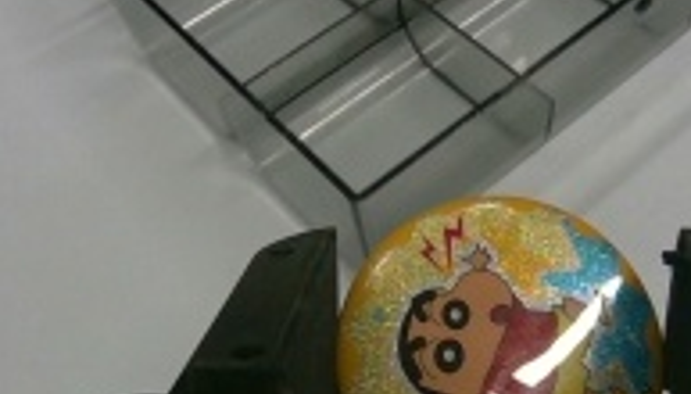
(1) Which is at less depth: the round yellow badge at (499, 359) or pixel (306, 155)?
Solution: round yellow badge at (499, 359)
(2) Answer this for the image: pixel (567, 59) closer to the camera than pixel (16, 288)?
Solution: yes
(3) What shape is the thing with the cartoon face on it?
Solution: It is round, with a slightly domed, glossy front.
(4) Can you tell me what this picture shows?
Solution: A shiny yellow badge with a cartoon character on it sits between dark gripper fingers, with a clear divided tray on a pale surface behind it.
(5) Give me the range from the camera to pixel (162, 198). Give it in mm. Digits only.
Solution: 229
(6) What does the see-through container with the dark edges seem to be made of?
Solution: Clear plastic or acrylic
